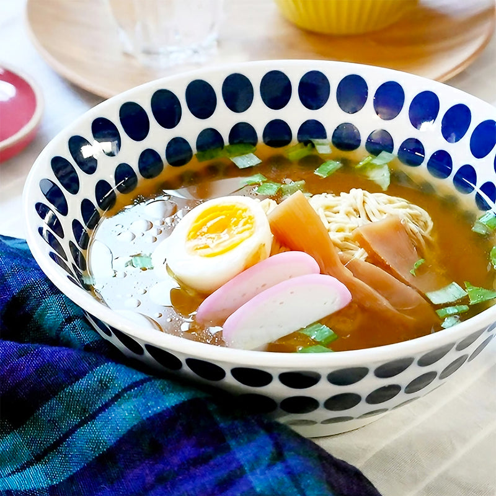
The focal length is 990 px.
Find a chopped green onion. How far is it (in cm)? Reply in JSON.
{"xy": [446, 294], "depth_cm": 41.5}
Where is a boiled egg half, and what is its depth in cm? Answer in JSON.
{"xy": [217, 242], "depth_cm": 42.5}
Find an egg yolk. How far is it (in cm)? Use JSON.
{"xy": [220, 229], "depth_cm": 43.4}
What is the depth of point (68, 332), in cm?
38.7
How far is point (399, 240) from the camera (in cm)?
42.7
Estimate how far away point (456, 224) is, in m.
0.455
